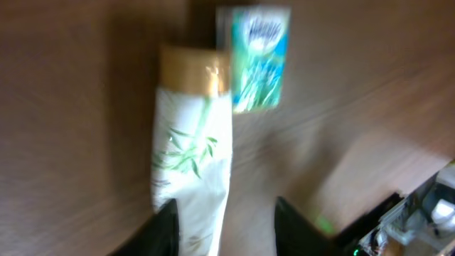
In a straight line, how far is the teal packet from the fingertips? Use a full sentence. From the end effector fingertips to the teal packet it is 11.6 centimeters.
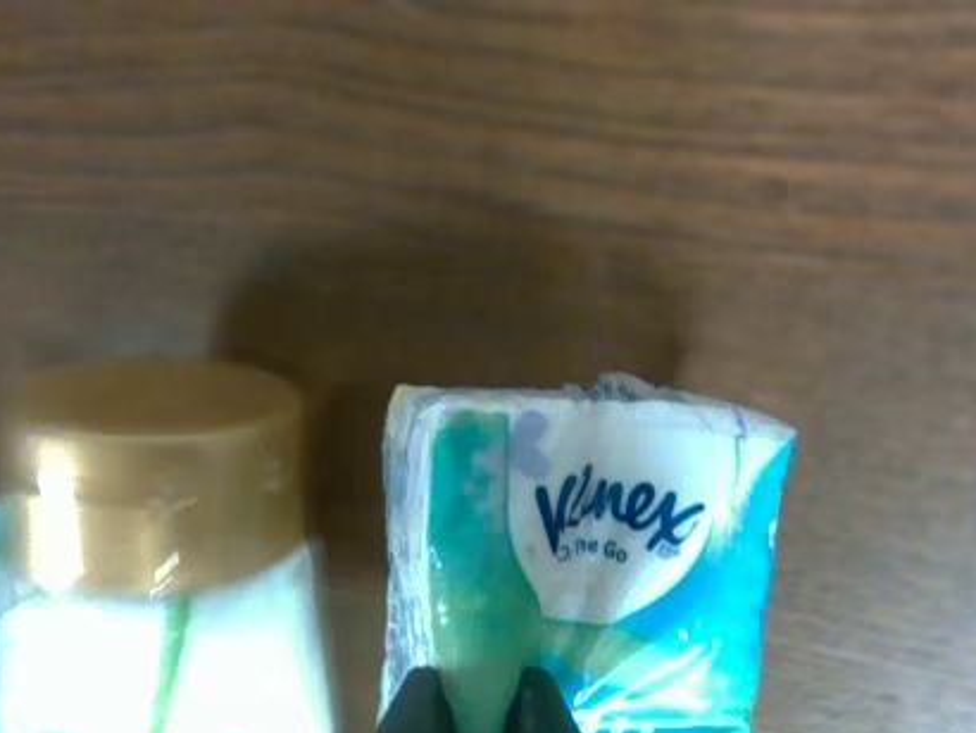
In a straight line, how far is the teal packet @ column 586, row 498 from the fingertips? Use a full sentence. From the end effector fingertips to the teal packet @ column 586, row 498 it is 3.0 centimeters.
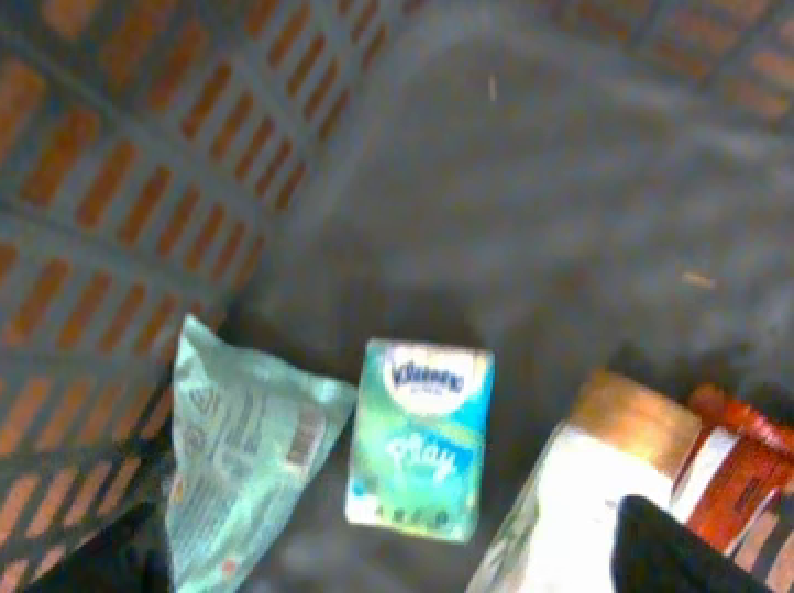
In a straight line, how far is the teal packet @ column 425, row 383 from the fingertips? Use a full sentence. From the end effector fingertips to the teal packet @ column 425, row 383 it is 19.3 centimeters.
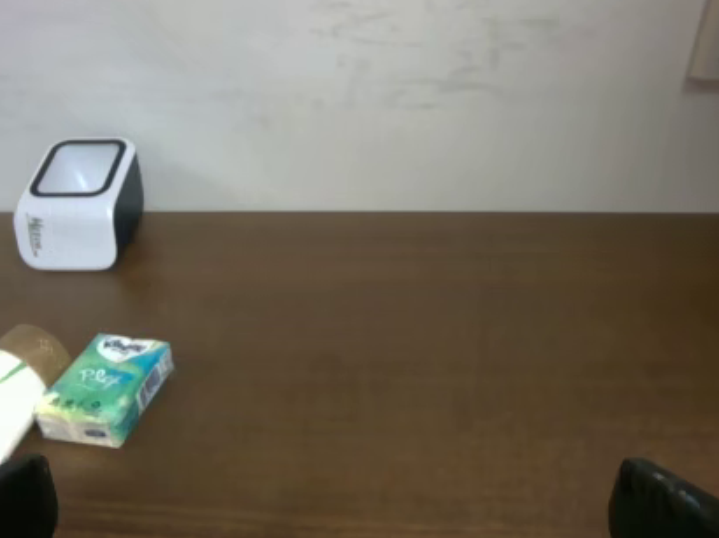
In a straight line, how far is the teal packet @ column 95, row 402 from the fingertips? Use a full sentence. From the end effector fingertips to the teal packet @ column 95, row 402 it is 26.5 centimeters.
